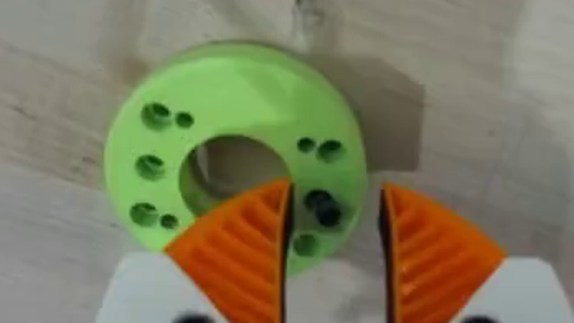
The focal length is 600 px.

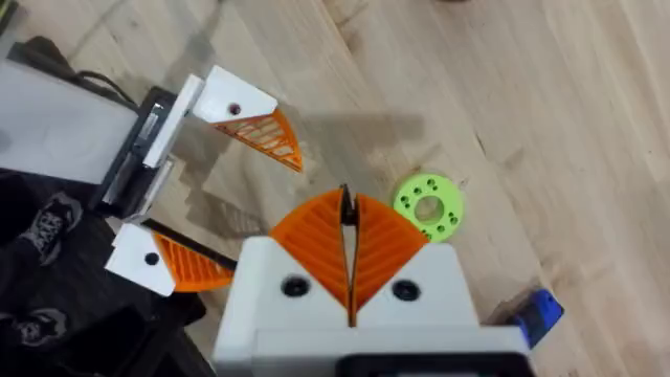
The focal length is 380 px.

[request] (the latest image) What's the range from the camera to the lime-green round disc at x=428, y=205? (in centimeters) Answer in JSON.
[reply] {"value_cm": 48.7}
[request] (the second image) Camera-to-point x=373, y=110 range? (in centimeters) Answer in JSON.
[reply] {"value_cm": 46.8}
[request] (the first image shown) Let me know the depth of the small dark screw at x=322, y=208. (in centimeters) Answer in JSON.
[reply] {"value_cm": 22.0}
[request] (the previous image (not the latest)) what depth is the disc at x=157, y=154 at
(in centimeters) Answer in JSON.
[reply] {"value_cm": 20.2}
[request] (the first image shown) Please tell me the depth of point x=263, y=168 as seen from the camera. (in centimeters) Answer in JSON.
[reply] {"value_cm": 22.7}
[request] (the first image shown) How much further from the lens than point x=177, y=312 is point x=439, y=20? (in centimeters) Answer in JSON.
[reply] {"value_cm": 7.9}
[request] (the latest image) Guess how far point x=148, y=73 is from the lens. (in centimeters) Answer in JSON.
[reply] {"value_cm": 44.3}
